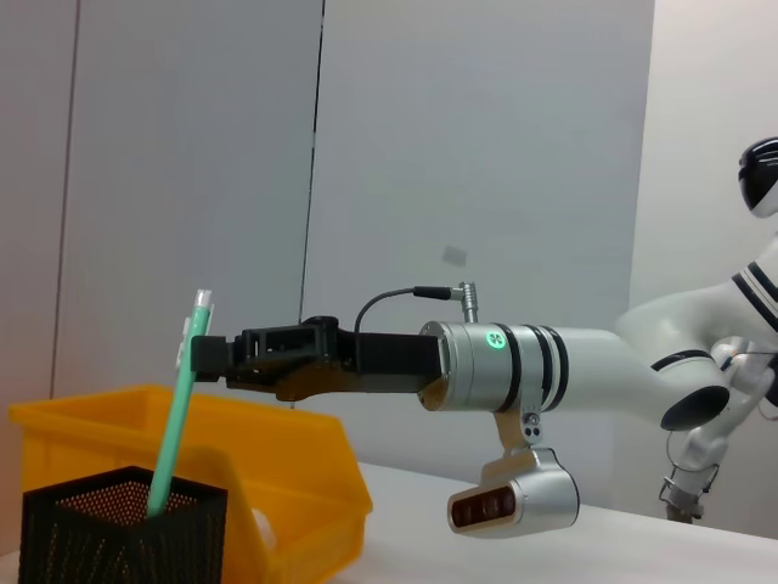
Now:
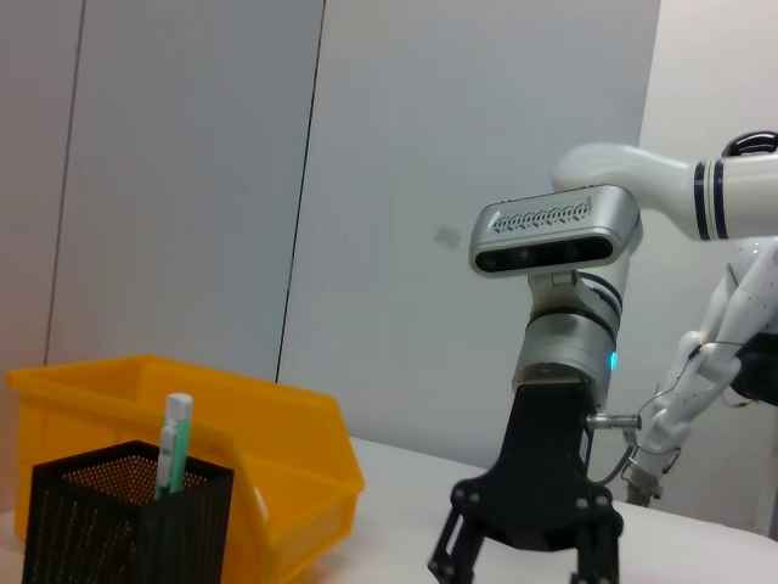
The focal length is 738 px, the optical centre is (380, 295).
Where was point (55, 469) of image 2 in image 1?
[47, 495]
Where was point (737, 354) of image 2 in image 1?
[769, 364]
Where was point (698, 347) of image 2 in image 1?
[729, 359]
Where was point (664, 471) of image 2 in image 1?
[704, 490]
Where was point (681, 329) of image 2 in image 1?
[712, 342]
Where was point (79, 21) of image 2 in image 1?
[73, 60]
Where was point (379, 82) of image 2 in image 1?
[379, 107]
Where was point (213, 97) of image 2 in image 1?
[212, 130]
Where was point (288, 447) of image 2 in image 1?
[294, 470]
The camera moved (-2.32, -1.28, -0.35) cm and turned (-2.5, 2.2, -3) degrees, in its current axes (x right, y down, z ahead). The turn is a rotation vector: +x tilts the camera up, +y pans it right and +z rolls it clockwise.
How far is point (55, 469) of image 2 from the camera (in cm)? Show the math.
Match in image 1: (47, 495)
Lens distortion: small
Corrected for the turn = (47, 495) rotated by (2.5, -2.2, 3) degrees = (7, 446)
Disparity in x = 7 − 55 = -48 px
Pixels from centre = 7 − 380 = -373 px
Depth = (focal length × move right − pixels from centre × move ahead) ÷ disparity = (738 × (-2.32) − (-373) × (-0.35)) ÷ (-48) = (-1712.16 − 130.55) ÷ (-48) = -1842.71 ÷ (-48) = 38.4 cm
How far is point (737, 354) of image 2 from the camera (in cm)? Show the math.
Match in image 1: (769, 364)
Lens distortion: small
Corrected for the turn = (769, 364) rotated by (2.5, -2.2, 3) degrees = (729, 350)
Disparity in x = 729 − 737 = -8 px, too small to triangulate
Estimated depth ≈ 191.5 cm
